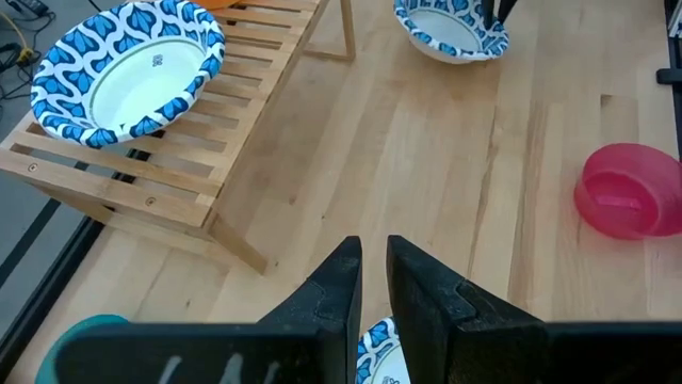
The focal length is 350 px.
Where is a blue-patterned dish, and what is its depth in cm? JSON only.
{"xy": [126, 69], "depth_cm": 37.6}
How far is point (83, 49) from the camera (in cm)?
35.7
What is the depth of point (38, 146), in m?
0.34
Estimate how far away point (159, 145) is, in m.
0.33
